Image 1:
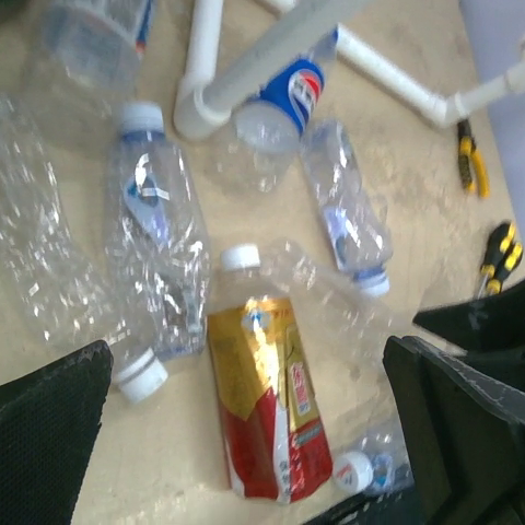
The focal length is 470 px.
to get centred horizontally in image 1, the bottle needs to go left.
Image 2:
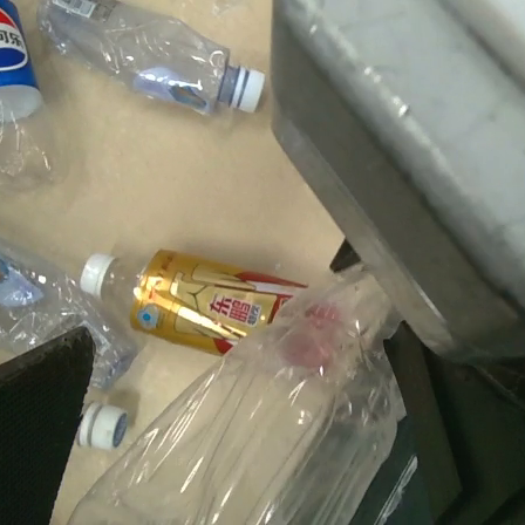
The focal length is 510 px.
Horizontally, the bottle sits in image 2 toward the left.
